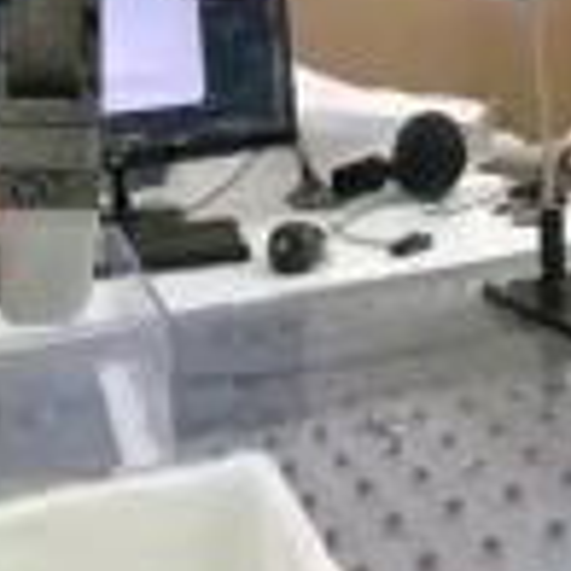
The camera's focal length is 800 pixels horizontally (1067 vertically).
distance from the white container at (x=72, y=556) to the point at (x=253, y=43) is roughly 1.03m
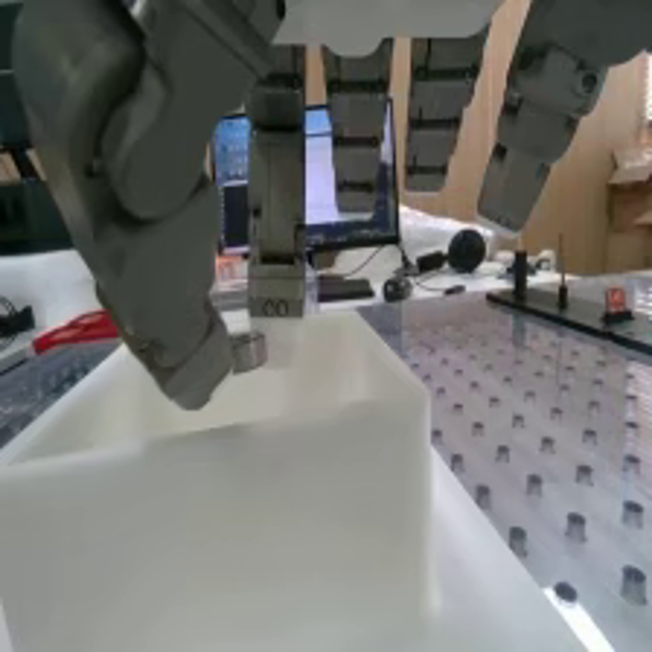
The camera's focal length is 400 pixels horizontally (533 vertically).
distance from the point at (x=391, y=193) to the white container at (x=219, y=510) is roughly 1.12m
